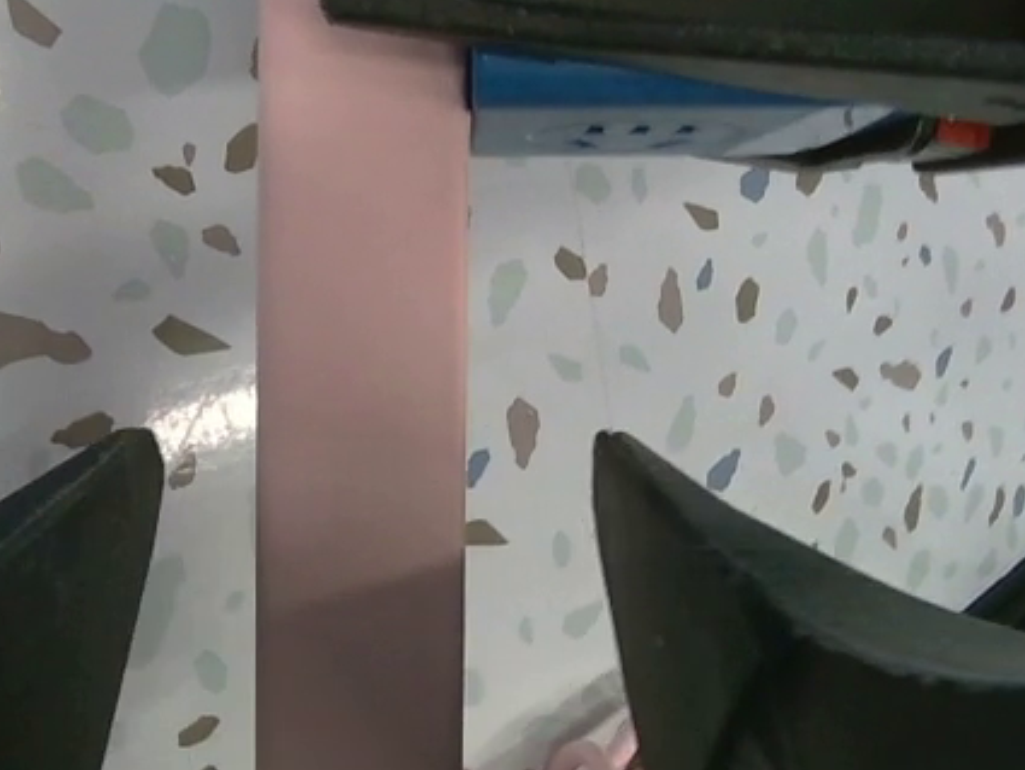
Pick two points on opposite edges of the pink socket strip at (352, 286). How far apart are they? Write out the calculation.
Physical size ≈ 2.4 cm
Edge pixels: (261, 286), (464, 287)
Size in the image = √((464 - 261)² + (287 - 286)²) = 203 px
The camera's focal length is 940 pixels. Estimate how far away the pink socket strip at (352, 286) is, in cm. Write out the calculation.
Distance from the camera = focal length × physical size / size in the image = 940 × 2.4 / 203 = 11.1 cm
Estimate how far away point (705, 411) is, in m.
0.323
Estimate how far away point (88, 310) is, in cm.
20.8
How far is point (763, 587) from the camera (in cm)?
8.5
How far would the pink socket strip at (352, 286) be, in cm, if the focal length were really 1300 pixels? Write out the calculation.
Distance from the camera = focal length × physical size / size in the image = 1300 × 2.4 / 203 = 15.4 cm
